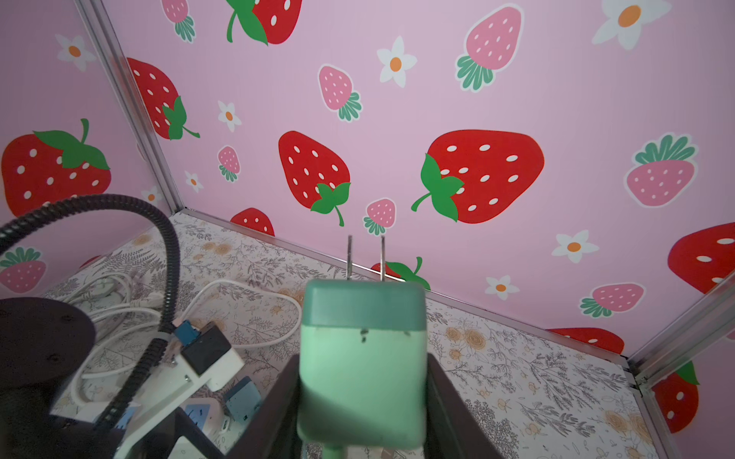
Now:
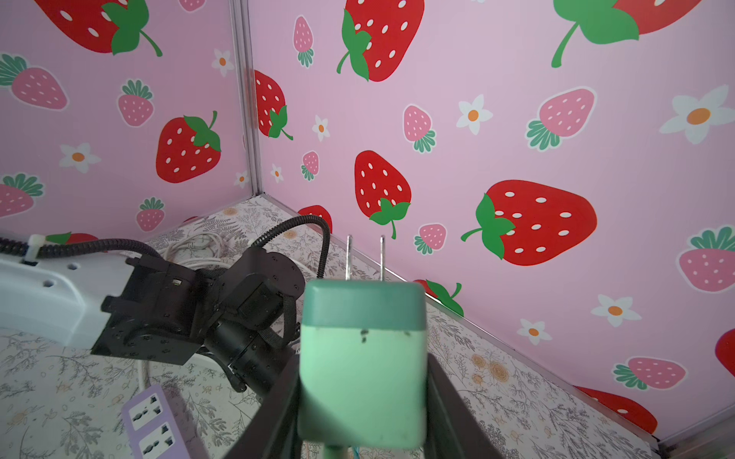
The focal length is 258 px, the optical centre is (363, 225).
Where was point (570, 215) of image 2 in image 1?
[516, 157]
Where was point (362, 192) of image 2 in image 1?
[295, 181]
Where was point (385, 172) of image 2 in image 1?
[315, 153]
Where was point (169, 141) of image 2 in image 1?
[20, 169]
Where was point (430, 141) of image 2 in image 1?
[355, 105]
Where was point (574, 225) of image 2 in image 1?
[522, 167]
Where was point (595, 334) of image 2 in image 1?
[559, 274]
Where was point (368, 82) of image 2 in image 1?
[268, 47]
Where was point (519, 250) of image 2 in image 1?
[472, 207]
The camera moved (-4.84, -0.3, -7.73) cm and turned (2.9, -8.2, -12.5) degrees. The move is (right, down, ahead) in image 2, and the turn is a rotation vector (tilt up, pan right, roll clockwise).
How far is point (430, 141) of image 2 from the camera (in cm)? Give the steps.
Match in image 1: (355, 105)
Lens distortion: small, but non-square pixels can throw off triangulation
Estimated depth ≈ 54.3 cm
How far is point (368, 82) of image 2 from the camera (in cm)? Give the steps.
Match in image 1: (268, 47)
Lens distortion: small, but non-square pixels can throw off triangulation
Estimated depth ≈ 57.5 cm
